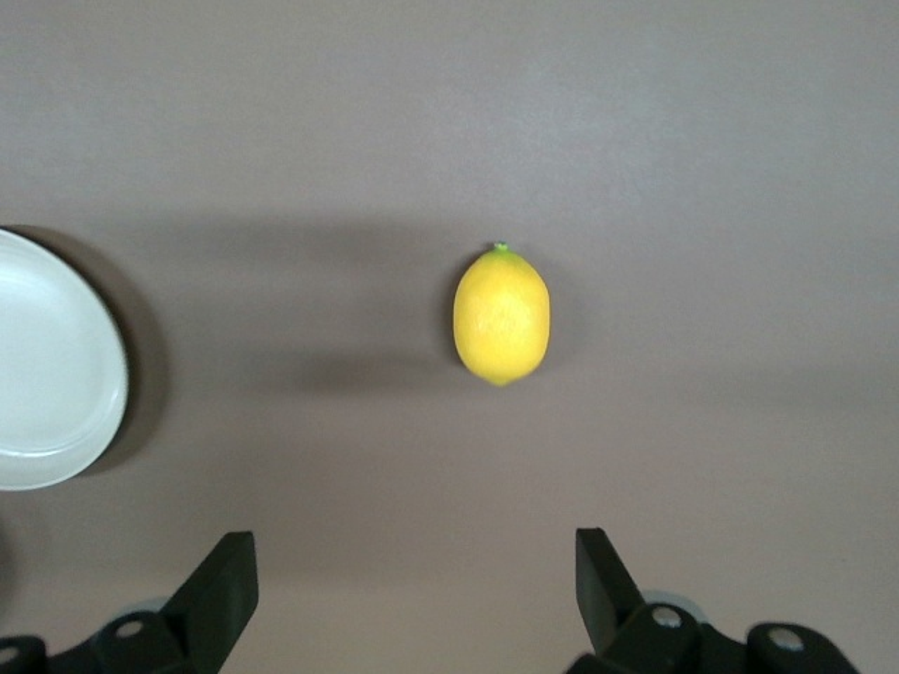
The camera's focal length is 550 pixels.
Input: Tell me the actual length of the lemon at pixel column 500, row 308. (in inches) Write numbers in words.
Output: four inches
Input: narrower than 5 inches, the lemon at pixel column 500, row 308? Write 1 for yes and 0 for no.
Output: 1
